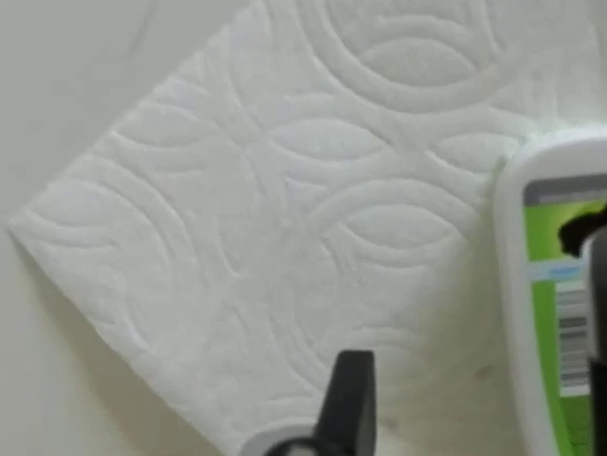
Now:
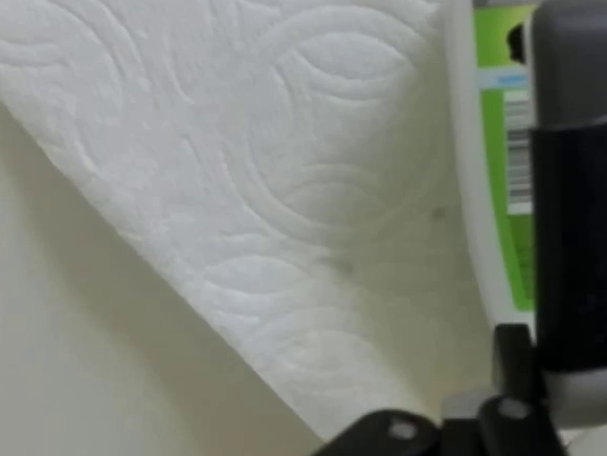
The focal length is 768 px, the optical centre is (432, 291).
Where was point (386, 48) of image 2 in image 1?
[433, 218]
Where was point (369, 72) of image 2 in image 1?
[419, 237]
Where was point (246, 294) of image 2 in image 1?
hidden
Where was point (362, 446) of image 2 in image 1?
on the gripper
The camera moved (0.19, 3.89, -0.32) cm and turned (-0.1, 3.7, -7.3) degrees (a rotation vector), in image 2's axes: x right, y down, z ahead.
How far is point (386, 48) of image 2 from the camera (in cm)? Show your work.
In image 1: (433, 218)
Lens distortion: small
With the camera's turn undone = (433, 218) rotated by (0.1, -3.7, 7.3) degrees = (393, 214)
Shift in y = 214 - 48 = 166 px
Pixels from centre = 214 - 291 = -77 px
Depth = (focal length * move down - pixels from centre * move ahead) / shift = (768 * 3.89 - (-77) * (-0.32)) / 166 = (2987.52 - 24.64) / 166 = 2962.88 / 166 = 17.8 cm
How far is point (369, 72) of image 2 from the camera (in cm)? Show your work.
In image 1: (419, 237)
Lens distortion: small
With the camera's turn undone = (419, 237) rotated by (0.1, -3.7, 7.3) degrees = (376, 231)
Shift in y = 231 - 72 = 159 px
Pixels from centre = 231 - 291 = -60 px
Depth = (focal length * move down - pixels from centre * move ahead) / shift = (768 * 3.89 - (-60) * (-0.32)) / 159 = (2987.52 - 19.2) / 159 = 2968.32 / 159 = 18.7 cm
